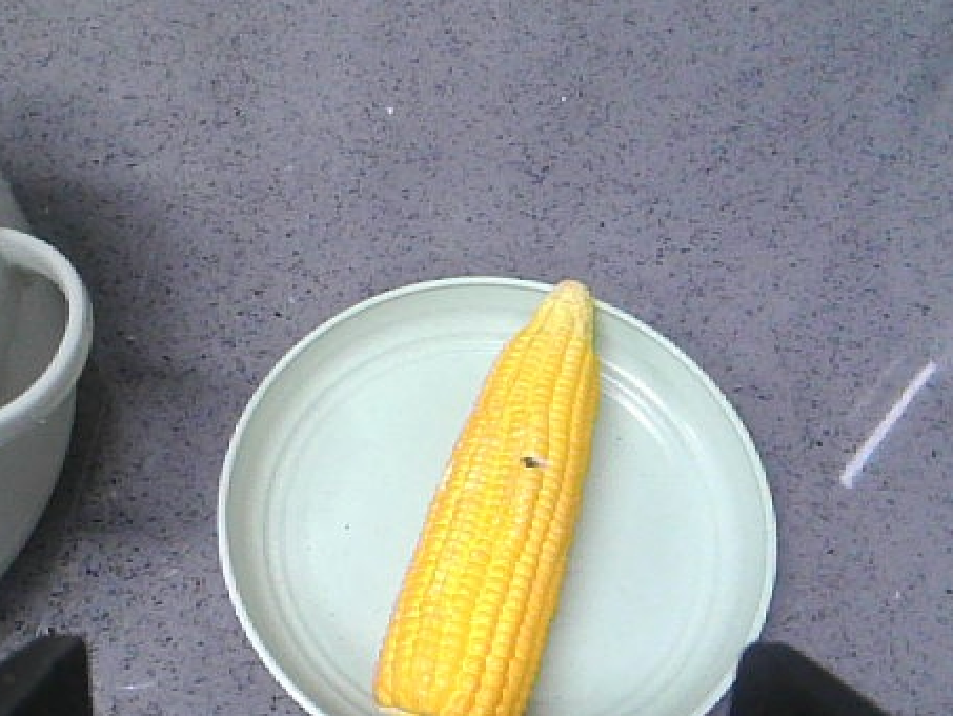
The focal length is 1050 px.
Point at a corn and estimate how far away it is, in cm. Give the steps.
Pixel: (476, 603)
Opposite edges: (436, 493), (571, 533)
Size in the image = √((571 − 436)² + (533 − 493)²) = 141 px
Physical size ≈ 4.7 cm
Distance from the camera = focal length × physical size / size in the image = 1050 × 4.7 / 141 = 35.0 cm
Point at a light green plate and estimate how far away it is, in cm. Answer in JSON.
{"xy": [346, 434], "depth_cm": 39.8}
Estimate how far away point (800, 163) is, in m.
0.491
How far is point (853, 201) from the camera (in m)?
0.482
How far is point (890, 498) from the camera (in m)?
0.409
